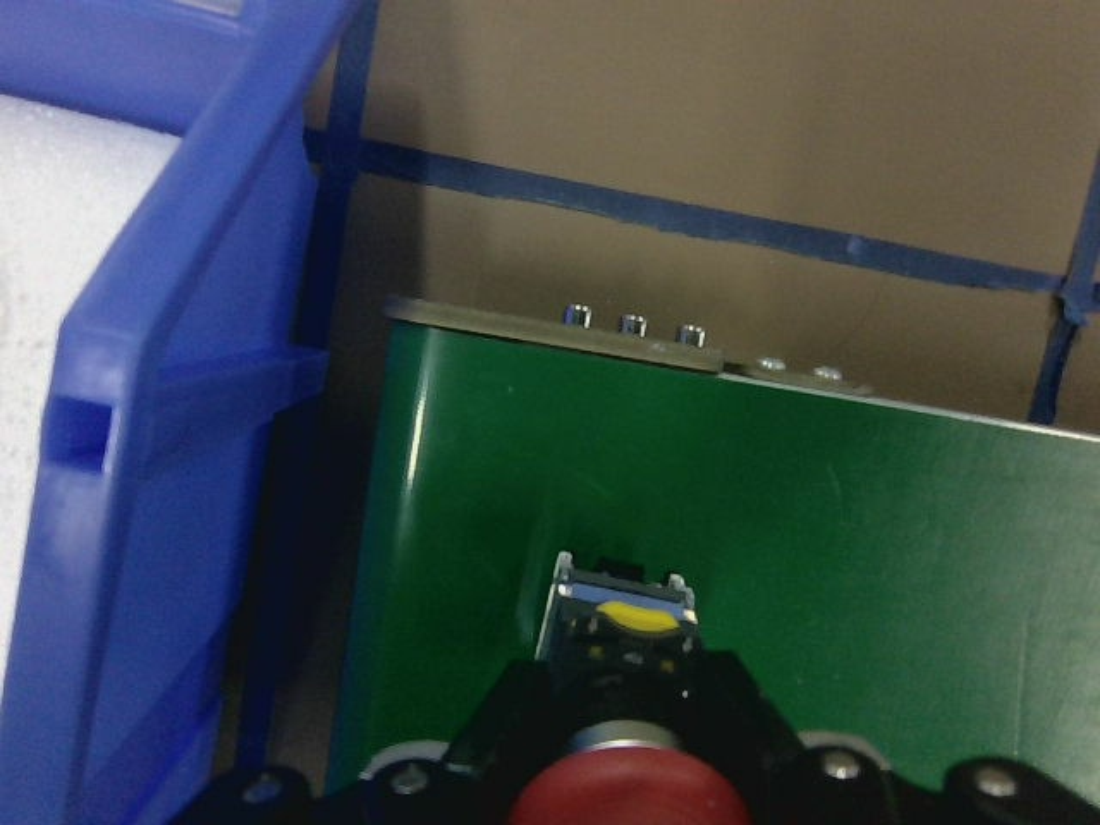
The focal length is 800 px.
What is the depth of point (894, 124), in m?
0.255
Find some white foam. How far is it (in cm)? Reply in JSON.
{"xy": [78, 172], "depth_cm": 21.4}
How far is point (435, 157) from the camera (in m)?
0.247
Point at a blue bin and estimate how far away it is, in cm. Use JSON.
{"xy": [177, 365], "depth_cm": 15.1}
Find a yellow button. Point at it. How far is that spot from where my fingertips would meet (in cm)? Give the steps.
Where the fingertips would meet: at (616, 701), depth ≈ 16.0 cm
Yellow button: at (643, 619), depth ≈ 15.7 cm
Ahead = object depth - fingertip depth = 15.7 - 16.0 = -0.3 cm
Right of the fingertips ≈ 0.5 cm
Down from the fingertips ≈ -1.7 cm
Total distance = √(ahead² + right² + down²) = √((-0.3)² + 0.5² + (-1.7)²) = 1.8 cm
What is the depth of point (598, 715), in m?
0.129
